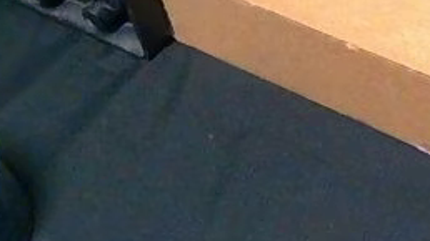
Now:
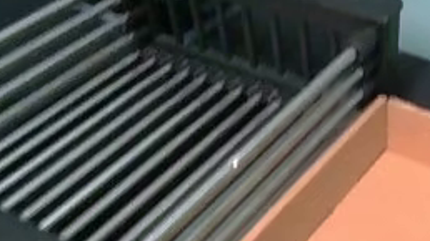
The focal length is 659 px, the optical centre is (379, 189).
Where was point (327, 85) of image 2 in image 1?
out of view
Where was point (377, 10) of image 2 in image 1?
out of view
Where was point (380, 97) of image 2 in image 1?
out of view
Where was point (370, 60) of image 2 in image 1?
out of view
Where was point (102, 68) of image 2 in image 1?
out of view
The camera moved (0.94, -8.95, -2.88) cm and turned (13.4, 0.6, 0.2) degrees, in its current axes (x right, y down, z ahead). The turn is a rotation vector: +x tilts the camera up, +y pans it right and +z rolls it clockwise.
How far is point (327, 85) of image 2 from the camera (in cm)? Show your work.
Same point in image 1: out of view, so can't triangulate
Estimated depth ≈ 34.5 cm
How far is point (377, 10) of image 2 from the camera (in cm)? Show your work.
Same point in image 1: out of view, so can't triangulate
Estimated depth ≈ 37.7 cm
